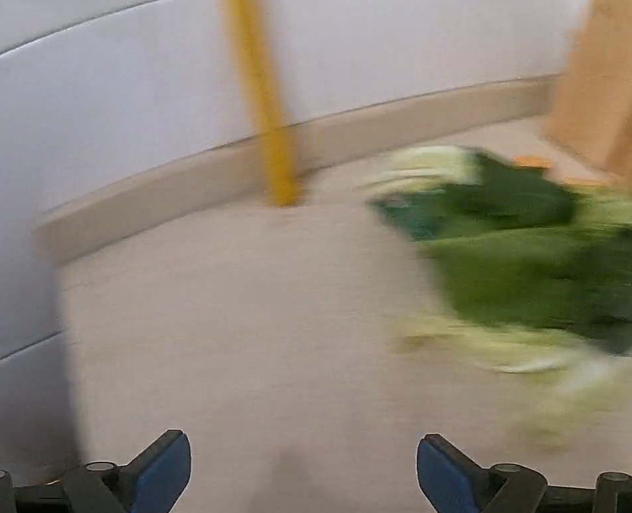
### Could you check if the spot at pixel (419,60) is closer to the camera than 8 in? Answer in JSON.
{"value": false}

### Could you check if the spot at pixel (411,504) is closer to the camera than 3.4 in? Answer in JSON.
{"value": false}

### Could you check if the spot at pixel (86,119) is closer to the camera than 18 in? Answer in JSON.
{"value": true}

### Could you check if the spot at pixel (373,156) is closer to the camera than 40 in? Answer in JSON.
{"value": true}

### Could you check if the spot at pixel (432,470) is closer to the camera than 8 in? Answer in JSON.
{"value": true}

